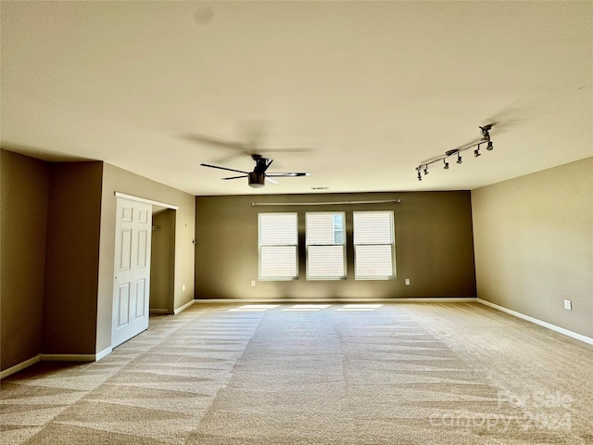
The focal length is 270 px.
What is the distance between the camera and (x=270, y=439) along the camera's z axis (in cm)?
187

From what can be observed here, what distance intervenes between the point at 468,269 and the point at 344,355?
13.5 feet

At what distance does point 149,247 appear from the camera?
444 centimetres

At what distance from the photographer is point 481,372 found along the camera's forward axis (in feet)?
9.00

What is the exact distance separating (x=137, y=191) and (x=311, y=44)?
12.0ft

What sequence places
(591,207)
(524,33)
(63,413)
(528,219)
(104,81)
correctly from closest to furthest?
(524,33) → (104,81) → (63,413) → (591,207) → (528,219)

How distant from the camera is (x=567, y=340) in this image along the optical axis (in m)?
3.55

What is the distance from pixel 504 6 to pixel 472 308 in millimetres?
5425

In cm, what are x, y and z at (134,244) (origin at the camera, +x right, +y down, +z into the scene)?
(-245, 33, 404)

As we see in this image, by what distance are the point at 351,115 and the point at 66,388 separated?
3.65 metres

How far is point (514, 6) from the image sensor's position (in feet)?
3.77

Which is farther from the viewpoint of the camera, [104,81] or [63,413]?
[63,413]

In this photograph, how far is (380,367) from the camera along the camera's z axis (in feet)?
9.45

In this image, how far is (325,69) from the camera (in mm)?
1558

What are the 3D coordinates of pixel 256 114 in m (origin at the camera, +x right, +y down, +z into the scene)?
(-0.32, -0.86, 2.12)

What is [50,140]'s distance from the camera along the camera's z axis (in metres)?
2.60

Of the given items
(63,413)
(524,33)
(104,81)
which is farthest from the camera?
(63,413)

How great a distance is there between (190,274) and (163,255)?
82cm

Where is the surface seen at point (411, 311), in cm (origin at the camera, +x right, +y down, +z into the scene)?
(217, 168, 502)

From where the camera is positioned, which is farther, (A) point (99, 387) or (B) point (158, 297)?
(B) point (158, 297)

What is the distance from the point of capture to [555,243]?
3.94m

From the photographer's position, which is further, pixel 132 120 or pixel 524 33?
pixel 132 120

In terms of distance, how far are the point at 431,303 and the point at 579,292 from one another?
238 centimetres
